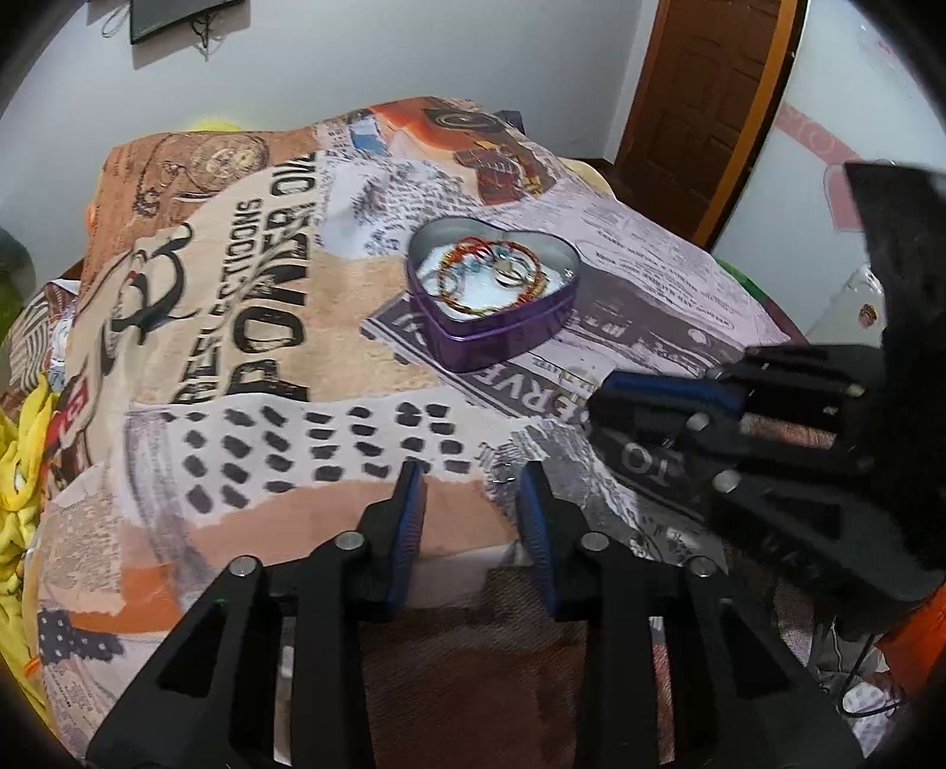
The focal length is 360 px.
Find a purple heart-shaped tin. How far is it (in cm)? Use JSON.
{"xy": [503, 338], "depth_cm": 17.3}
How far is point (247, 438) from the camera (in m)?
0.119
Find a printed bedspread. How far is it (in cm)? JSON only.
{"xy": [266, 332], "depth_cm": 16.2}
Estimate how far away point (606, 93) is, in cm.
144.0
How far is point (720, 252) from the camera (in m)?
0.993
